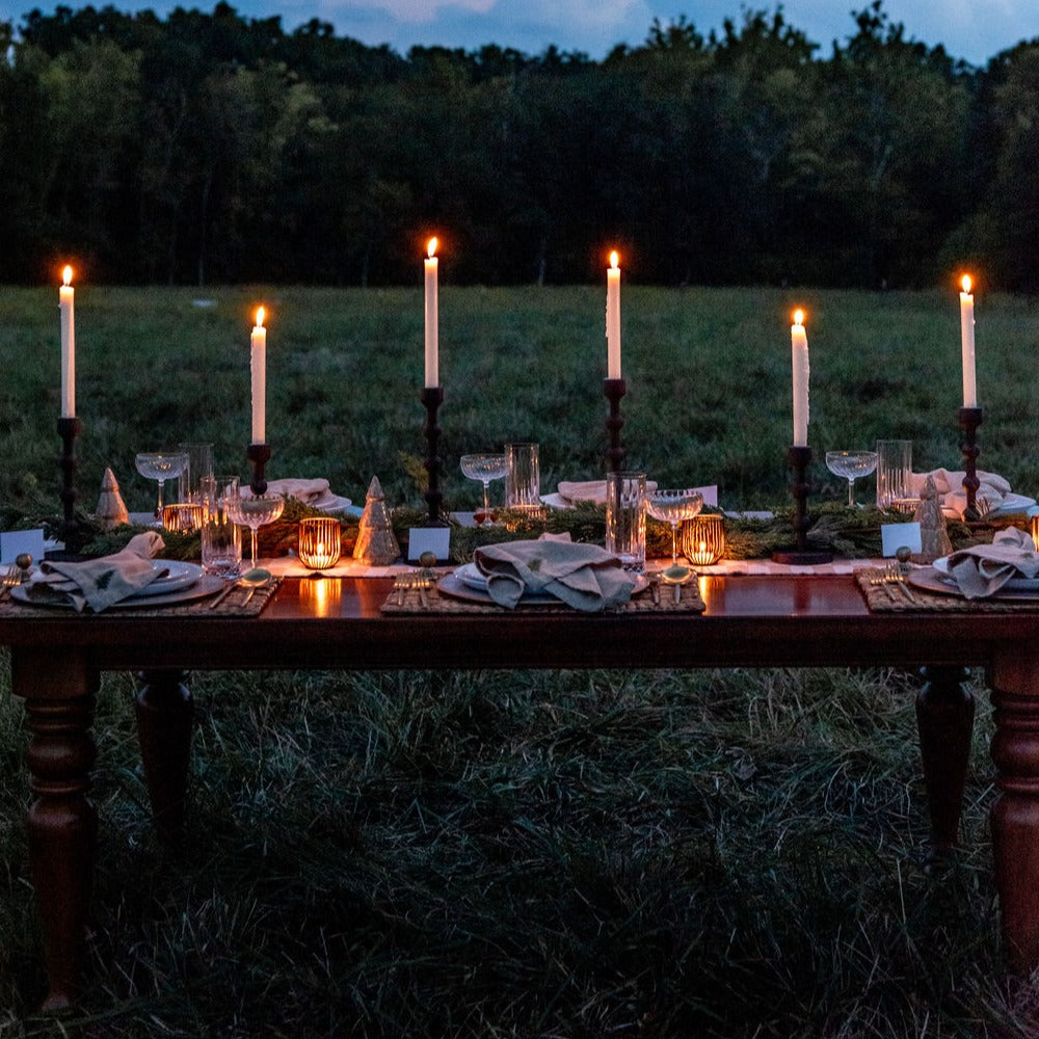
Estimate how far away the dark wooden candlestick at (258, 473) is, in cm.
268.6
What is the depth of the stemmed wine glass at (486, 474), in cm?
276.1
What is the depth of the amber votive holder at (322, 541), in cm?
247.9
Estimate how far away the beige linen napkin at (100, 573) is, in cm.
206.4
